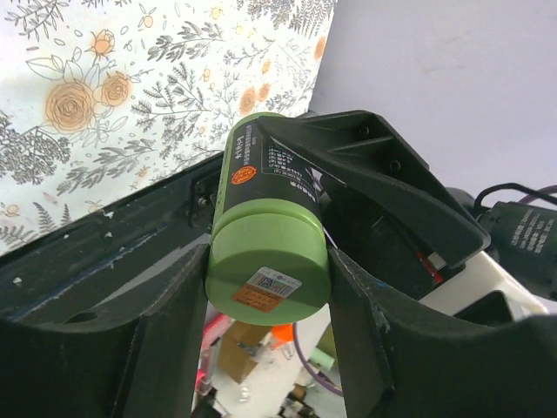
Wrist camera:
### What is the depth value of pixel x=286, y=338, in mm? No need to be exact.
2380 mm, roughly.

### What's the straight distance from pixel x=27, y=215 over to pixel x=281, y=384, in mm? No need to be exact.
Around 2441 mm.

### What's the camera depth reading for pixel x=27, y=215, in mm? No need to be exact.
I'd estimate 273 mm.

### I'd like the distance from the camera to pixel x=307, y=97. I need it in mm. No need to be exact.
It's roughly 656 mm from the lens.

### Would you say pixel x=111, y=216 or pixel x=287, y=376 is farther from the camera?
That would be pixel x=287, y=376.

### How far back from the lens is pixel x=343, y=385, in mm? No need to be exact.
Roughly 111 mm from the viewpoint.

### Guess how far pixel x=281, y=384 is from the lens. I need it in mm. No need to be exact.
Maybe 2379 mm.

